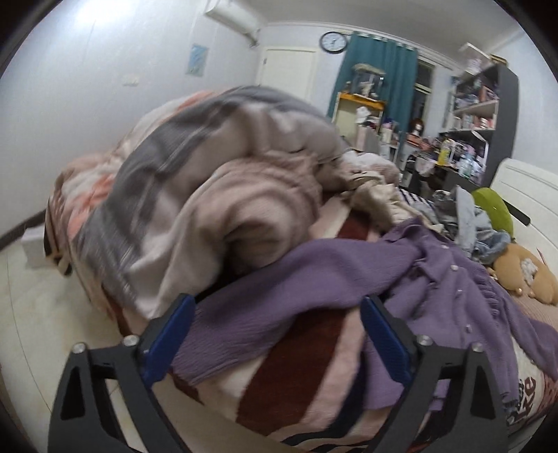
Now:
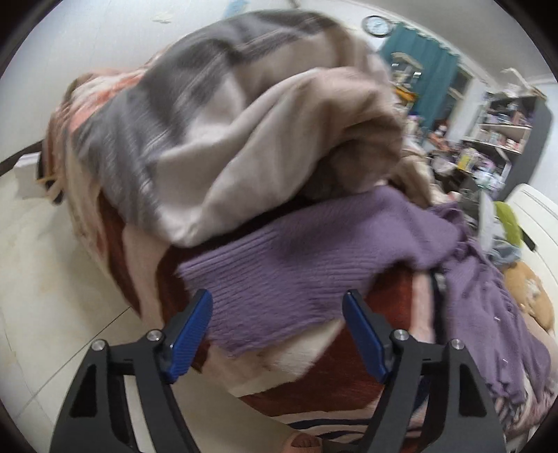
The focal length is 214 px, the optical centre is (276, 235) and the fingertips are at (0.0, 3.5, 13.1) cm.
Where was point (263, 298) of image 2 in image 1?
[201, 348]
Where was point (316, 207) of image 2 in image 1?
[235, 282]
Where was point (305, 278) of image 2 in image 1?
[224, 335]
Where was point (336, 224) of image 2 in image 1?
[243, 296]
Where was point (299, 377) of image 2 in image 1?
[240, 398]
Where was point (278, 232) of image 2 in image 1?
[203, 308]
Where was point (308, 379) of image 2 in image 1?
[248, 399]
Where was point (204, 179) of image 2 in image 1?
[157, 279]
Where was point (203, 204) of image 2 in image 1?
[158, 297]
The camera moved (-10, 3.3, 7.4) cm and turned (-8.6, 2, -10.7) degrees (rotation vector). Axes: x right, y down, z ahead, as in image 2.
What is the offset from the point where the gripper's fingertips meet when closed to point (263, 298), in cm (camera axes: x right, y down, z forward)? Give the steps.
In image 1: (201, 348)
Lens distortion: too large to triangulate
Estimated depth ~ 14.0 cm
Right of the camera ~ -0.9 cm
Down from the camera ~ 4.3 cm
From the fingertips = (right, down, depth) - fingertips = (-0.9, 4.3, 14.0) - (0.0, 3.5, 13.1) = (-0.9, 0.8, 0.9) cm
Would the fingertips close on that exact spot? maybe
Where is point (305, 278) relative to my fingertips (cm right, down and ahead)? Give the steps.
In image 1: (224, 335)
Lens distortion: too large to triangulate
Estimated depth ~ 14.9 cm
Right of the camera = (x - centre x) * depth / focal length = (305 - 276) * 14.9 / 214 = 2.0 cm
Down from the camera = (y - centre y) * depth / focal length = (278 - 235) * 14.9 / 214 = 3.0 cm
From the fingertips = (right, down, depth) - fingertips = (2.0, 3.0, 14.9) - (0.0, 3.5, 13.1) = (2.0, -0.5, 1.8) cm
Would the fingertips close on that exact spot? no
